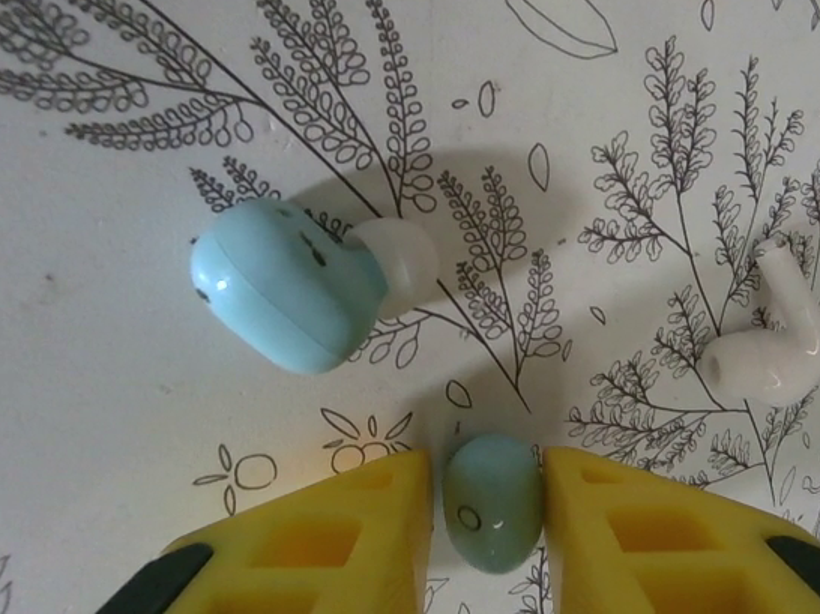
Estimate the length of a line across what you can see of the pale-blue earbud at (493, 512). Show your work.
Real size ≈ 2.1 cm
Endpoints: (493, 434), (493, 574)
Size in the image = 574 - 434 = 140 px
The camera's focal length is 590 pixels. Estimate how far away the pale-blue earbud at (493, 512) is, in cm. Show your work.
Depth = focal length × real size / size in the image = 590 × 2.1 / 140 = 8.8 cm
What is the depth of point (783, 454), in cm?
14.3
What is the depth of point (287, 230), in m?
0.060
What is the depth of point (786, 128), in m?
0.107
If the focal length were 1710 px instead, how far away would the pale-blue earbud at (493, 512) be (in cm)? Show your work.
Depth = focal length × real size / size in the image = 1710 × 2.1 / 140 = 25.6 cm
